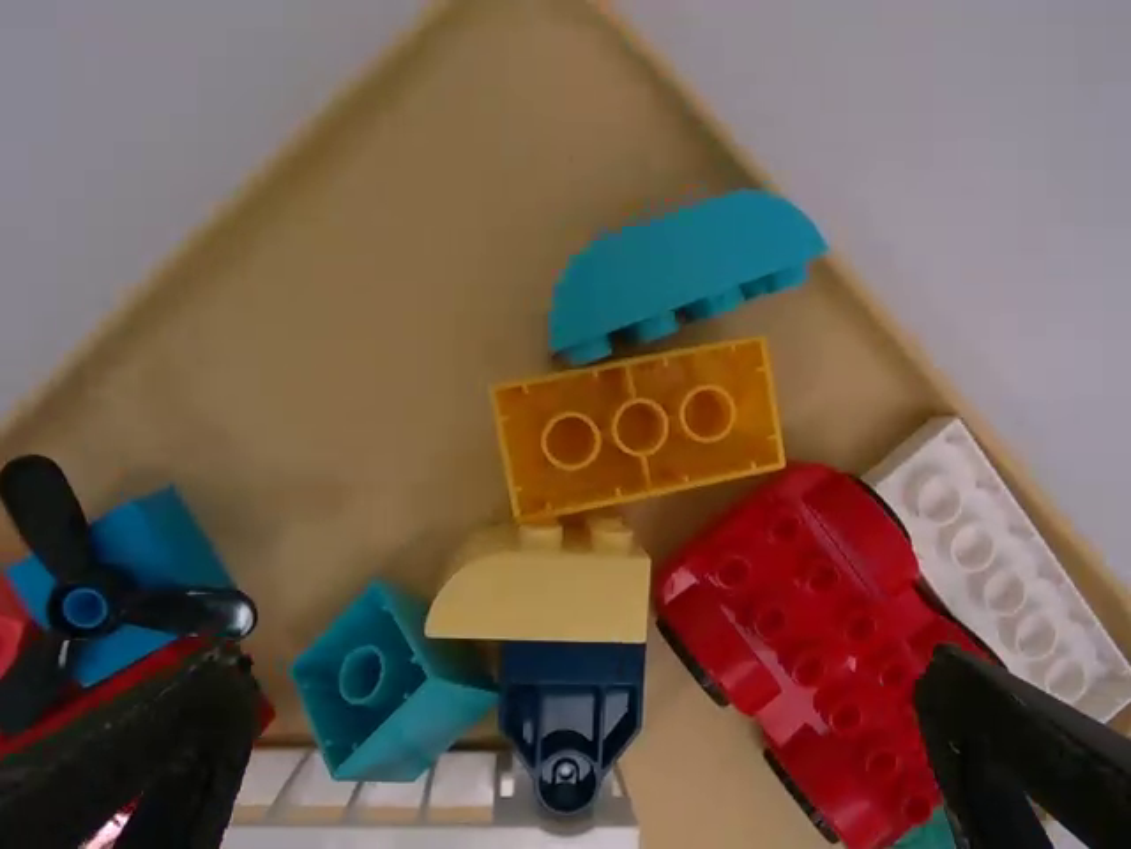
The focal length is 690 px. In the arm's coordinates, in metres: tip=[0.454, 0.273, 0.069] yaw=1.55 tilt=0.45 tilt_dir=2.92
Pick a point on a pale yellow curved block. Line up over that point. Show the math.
Pale yellow curved block: pixel (539, 595)
Spot straight below the gripper: (559, 581)
Gap right in the image ≈ -0.004 m
Gap up in the image ≈ -0.003 m
Image right, in the arm's axes = (cos(yaw), sin(yaw)) = (cos(1.55), sin(1.55)) = (0.021, 1.000)
Image up, in the arm's axes = (-sin(yaw), cos(yaw)) = (-1.000, 0.021)
Move = gap right × image right + gap up × image up = -0.004 × (0.021, 1.000) + (-0.003) × (-1.000, 0.021) = (0.003, -0.004) m
Goal = tip + move = (0.454, 0.273) + (0.003, -0.004) = (0.457, 0.269) m
Length of the move = √(0.003² + (-0.004)²) = 0.005 m
Lined up to begin with (within 0.02 m)? 0.005 < 0.02, so yes
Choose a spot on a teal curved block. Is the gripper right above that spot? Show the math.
Teal curved block: pixel (681, 271)
Spot straight below the gripper: (559, 581)
Gap right in the image ≈ 0.028 m
Gap up in the image ≈ 0.068 m
Image right, in the arm's axes = (cos(yaw), sin(yaw)) = (cos(1.55), sin(1.55)) = (0.021, 1.000)
Image up, in the arm's axes = (-sin(yaw), cos(yaw)) = (-1.000, 0.021)
Move = gap right × image right + gap up × image up = 0.028 × (0.021, 1.000) + 0.068 × (-1.000, 0.021) = (-0.067, 0.029) m
Goal = tip + move = (0.454, 0.273) + (-0.067, 0.029) = (0.387, 0.302) m
Length of the move = √((-0.067)² + 0.029²) = 0.073 m
Lined up (within 0.02 m)? 0.073 ≥ 0.02, so no
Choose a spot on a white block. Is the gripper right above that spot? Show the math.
White block: pixel (997, 566)
Spot straight below the gripper: (559, 581)
Gap right in the image ≈ 0.117 m
Gap up in the image ≈ -0.005 m, ignoring height (the point only appears above the landing spot because of the viewpoint)
Image right, in the arm's axes = (cos(yaw), sin(yaw)) = (cos(1.55), sin(1.55)) = (0.021, 1.000)
Image up, in the arm's axes = (-sin(yaw), cos(yaw)) = (-1.000, 0.021)
Move = gap right × image right + gap up × image up = 0.117 × (0.021, 1.000) + (-0.005) × (-1.000, 0.021) = (0.007, 0.117) m
Goal = tip + move = (0.454, 0.273) + (0.007, 0.117) = (0.461, 0.390) m
Length of the move = √(0.007² + 0.117²) = 0.117 m
Lined up (within 0.02 m)? 0.117 ≥ 0.02, so no
